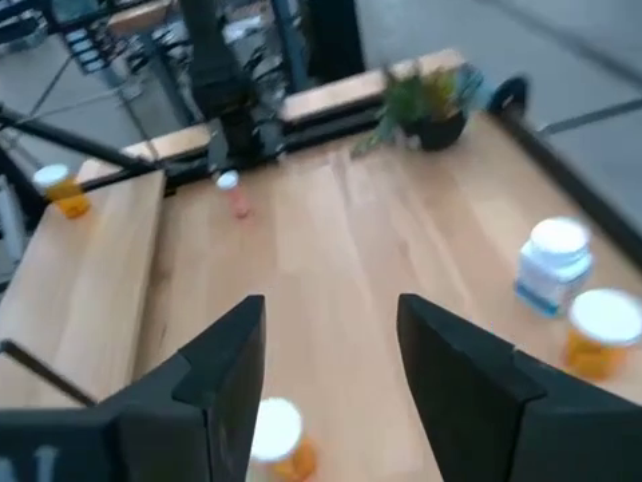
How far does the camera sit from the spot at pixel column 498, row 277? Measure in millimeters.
Approx. 447 mm.
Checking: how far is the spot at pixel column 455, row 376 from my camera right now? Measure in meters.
Approx. 0.081 m.
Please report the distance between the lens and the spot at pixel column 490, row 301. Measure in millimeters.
Approx. 429 mm.
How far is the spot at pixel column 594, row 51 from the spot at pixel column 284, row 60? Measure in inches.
Approx. 67.3 in.
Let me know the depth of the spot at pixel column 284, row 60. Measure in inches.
Approx. 78.0 in.
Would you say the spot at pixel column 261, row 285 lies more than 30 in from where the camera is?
No.
